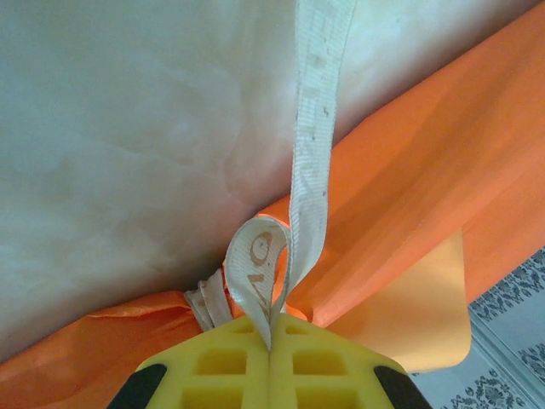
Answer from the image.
Depth estimate for the spot at pixel (391, 181), please. 11.6 centimetres
Along the viewing direction, how far away is the spot at pixel (405, 313)? 12.7 centimetres
how far away is the spot at pixel (410, 208) from the spot at pixel (391, 181) 1.2 centimetres
Does the spot at pixel (513, 365) appear closer to the camera than the spot at pixel (410, 208) in this picture? Yes or no? no
The spot at pixel (49, 360) closer than 25 centimetres to the lens? Yes or no? yes
Checking: how far is the spot at pixel (346, 95) from my camera right now? 11.6 centimetres
